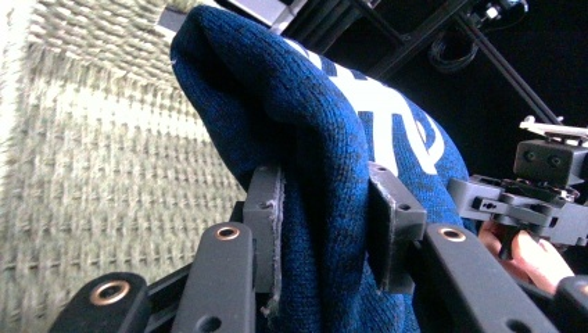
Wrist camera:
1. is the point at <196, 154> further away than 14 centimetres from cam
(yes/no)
yes
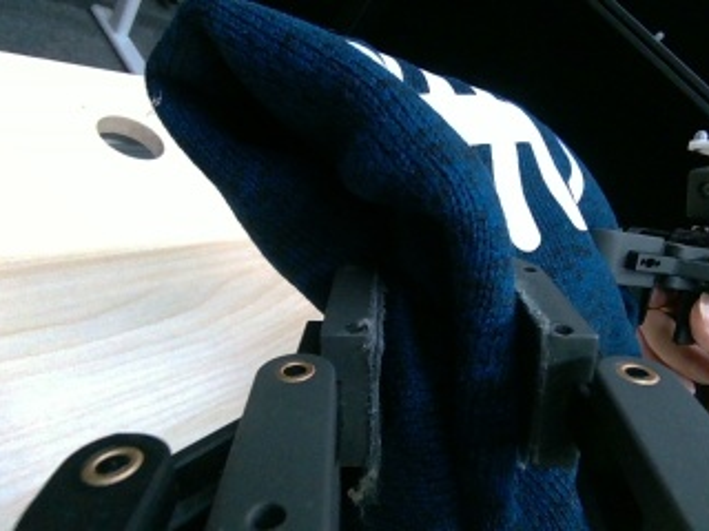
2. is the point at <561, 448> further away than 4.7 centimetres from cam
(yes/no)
yes
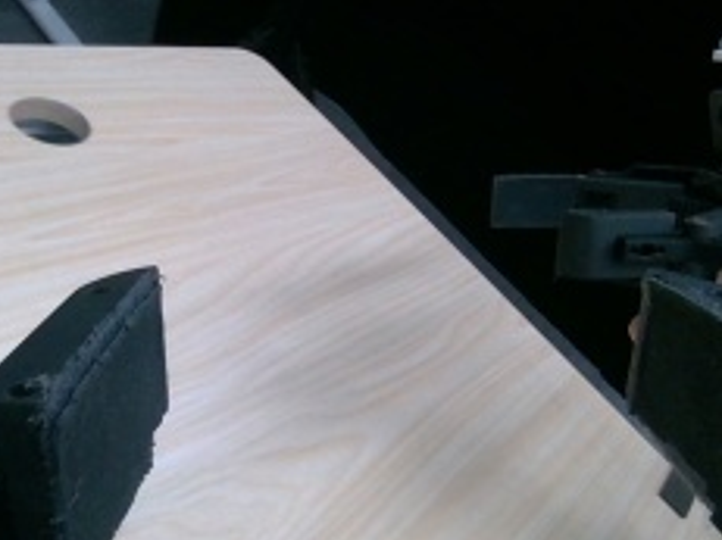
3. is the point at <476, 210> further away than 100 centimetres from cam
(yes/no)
yes
